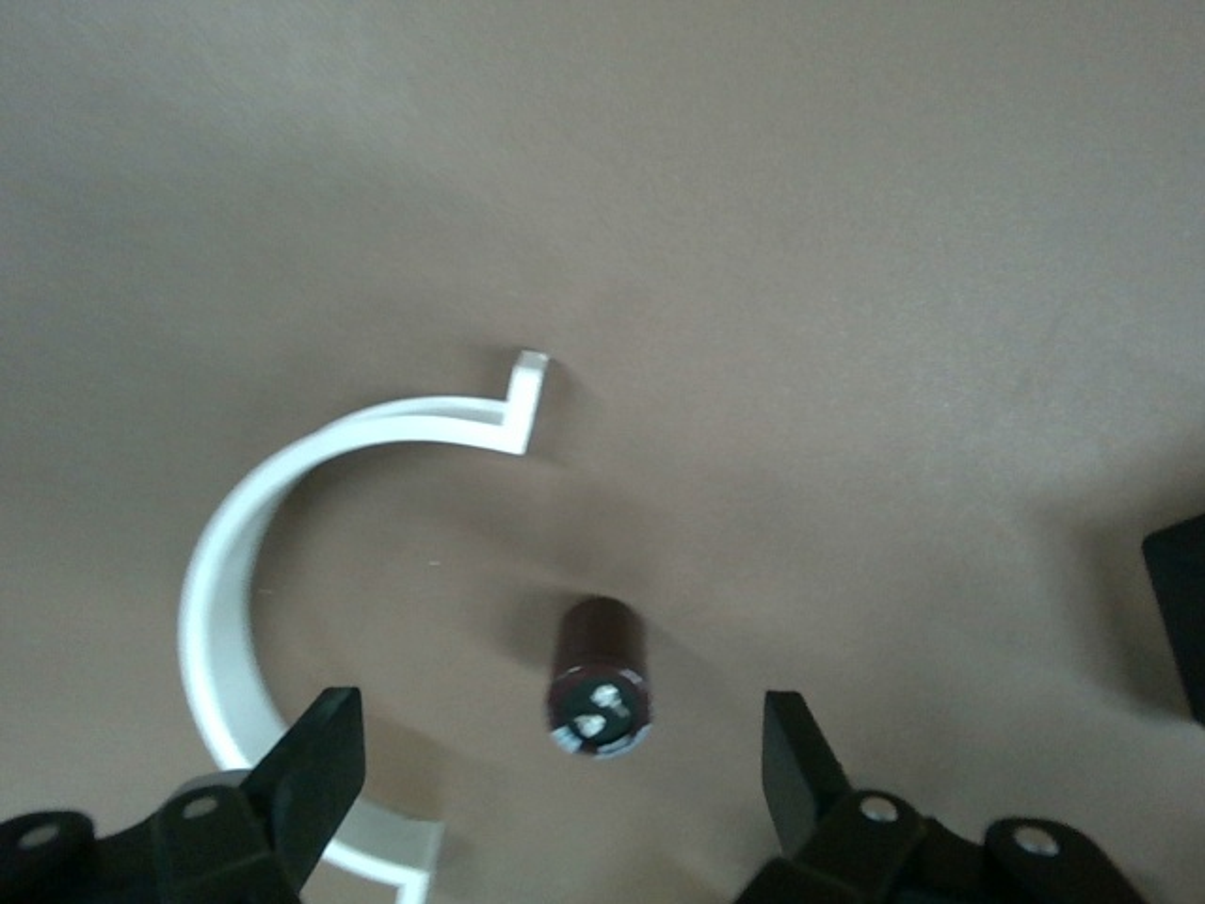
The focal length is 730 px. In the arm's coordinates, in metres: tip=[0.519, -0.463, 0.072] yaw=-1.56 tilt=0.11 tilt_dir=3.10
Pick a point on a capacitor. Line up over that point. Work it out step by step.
Capacitor: at (599, 710)
Spot straight below the gripper: (571, 660)
Offset right in the picture ≈ 0.007 m
Offset up in the picture ≈ -0.012 m
Picture right, in the arm's axes = (cos(yaw), sin(yaw)) = (cos(-1.56), sin(-1.56)) = (0.011, -1.000)
Picture up, in the arm's axes = (-sin(yaw), cos(yaw)) = (1.000, 0.011)
Move = offset right × picture right + offset up × picture up = 0.007 × (0.011, -1.000) + (-0.012) × (1.000, 0.011) = (-0.012, -0.007) m
Goal = tip + move = (0.519, -0.463) + (-0.012, -0.007) = (0.507, -0.470) m
Length of the move = √((-0.012)² + (-0.007)²) = 0.014 m
Lined up before the move (within 0.02 m)? 0.014 < 0.02, so yes
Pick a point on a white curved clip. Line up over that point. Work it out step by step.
White curved clip: at (383, 846)
Spot straight below the gripper: (571, 660)
Offset right in the picture ≈ -0.068 m
Offset up in the picture ≈ -0.082 m
Picture right, in the arm's axes = (cos(yaw), sin(yaw)) = (cos(-1.56), sin(-1.56)) = (0.011, -1.000)
Picture up, in the arm's axes = (-sin(yaw), cos(yaw)) = (1.000, 0.011)
Move = offset right × picture right + offset up × picture up = -0.068 × (0.011, -1.000) + (-0.082) × (1.000, 0.011) = (-0.083, 0.067) m
Goal = tip + move = (0.519, -0.463) + (-0.083, 0.067) = (0.436, -0.396) m
Length of the move = √((-0.083)² + 0.067²) = 0.107 m
Lined up before the move (within 0.02 m)? 0.107 ≥ 0.02, so no
